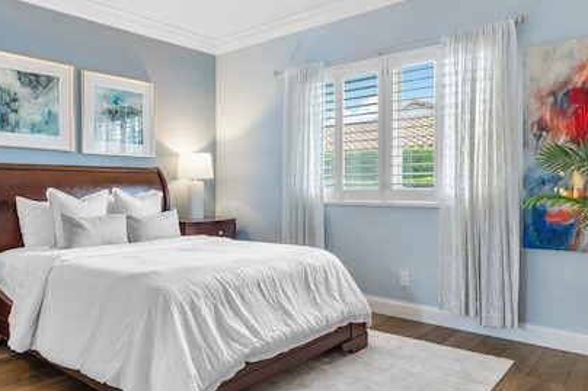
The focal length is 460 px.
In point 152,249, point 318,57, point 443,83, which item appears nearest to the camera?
point 152,249

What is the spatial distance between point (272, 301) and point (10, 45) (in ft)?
10.4

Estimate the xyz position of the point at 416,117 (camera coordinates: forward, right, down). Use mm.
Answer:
(4007, 1045, -678)

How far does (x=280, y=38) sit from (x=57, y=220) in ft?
9.75

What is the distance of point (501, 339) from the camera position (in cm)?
355

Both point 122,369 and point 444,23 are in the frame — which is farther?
point 444,23

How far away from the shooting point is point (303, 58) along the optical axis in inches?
187

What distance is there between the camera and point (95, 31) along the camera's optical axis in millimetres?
4334

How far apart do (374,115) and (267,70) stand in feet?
4.82

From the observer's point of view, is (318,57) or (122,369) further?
(318,57)

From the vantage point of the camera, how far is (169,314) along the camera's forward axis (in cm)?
203

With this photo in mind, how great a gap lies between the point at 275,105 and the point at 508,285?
286 cm

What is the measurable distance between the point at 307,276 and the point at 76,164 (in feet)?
8.55

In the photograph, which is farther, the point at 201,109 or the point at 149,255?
the point at 201,109

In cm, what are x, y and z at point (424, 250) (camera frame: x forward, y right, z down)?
(397, 109, 47)

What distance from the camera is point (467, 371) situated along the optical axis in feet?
9.60

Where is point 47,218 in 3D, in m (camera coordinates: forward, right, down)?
(3.48, -1.96, 0.18)

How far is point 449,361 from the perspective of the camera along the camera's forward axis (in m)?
3.09

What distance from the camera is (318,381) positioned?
2734 mm

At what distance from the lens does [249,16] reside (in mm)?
4664

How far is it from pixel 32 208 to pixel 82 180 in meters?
0.62

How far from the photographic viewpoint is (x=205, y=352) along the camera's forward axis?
2077 mm

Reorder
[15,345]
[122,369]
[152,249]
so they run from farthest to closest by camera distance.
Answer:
[152,249] → [15,345] → [122,369]
